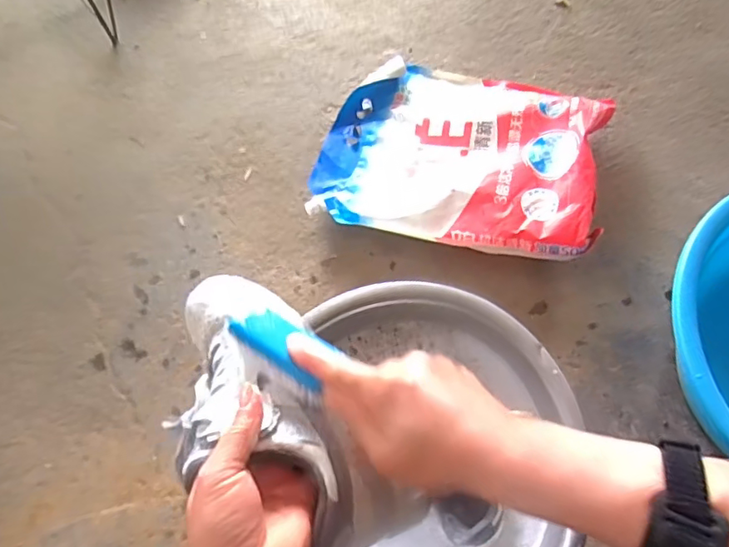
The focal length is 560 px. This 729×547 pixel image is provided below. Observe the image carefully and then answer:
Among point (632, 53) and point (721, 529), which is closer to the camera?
point (721, 529)

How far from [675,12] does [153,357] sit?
118.9 centimetres

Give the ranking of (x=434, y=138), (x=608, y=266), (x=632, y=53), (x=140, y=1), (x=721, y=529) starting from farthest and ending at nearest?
(x=140, y=1)
(x=632, y=53)
(x=434, y=138)
(x=608, y=266)
(x=721, y=529)

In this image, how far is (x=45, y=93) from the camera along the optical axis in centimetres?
110.5

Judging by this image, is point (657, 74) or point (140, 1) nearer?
point (657, 74)

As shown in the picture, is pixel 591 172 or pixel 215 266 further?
pixel 215 266

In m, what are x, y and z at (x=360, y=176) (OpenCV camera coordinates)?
(-0.003, -0.164, 0.940)

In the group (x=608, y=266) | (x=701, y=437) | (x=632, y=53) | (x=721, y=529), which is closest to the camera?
(x=721, y=529)

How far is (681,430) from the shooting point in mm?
768

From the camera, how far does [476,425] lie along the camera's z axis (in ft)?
1.02

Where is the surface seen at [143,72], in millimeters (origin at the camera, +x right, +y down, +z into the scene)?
(-414, -385, 1114)

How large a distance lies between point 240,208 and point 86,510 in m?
0.48

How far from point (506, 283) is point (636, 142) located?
393 millimetres

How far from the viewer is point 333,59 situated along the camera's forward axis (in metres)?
1.08

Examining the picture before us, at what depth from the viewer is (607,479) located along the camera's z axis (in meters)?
0.28

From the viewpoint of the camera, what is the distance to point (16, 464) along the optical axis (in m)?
0.84

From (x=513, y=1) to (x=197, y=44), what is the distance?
25.27 inches

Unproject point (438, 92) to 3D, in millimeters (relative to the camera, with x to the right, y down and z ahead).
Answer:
(137, -331, 1004)

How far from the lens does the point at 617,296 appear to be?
84.4 centimetres

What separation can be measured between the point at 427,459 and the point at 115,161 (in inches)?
35.77

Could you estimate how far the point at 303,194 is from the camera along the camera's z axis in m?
0.96

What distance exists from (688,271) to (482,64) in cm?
59.3

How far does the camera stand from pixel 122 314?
0.92 meters
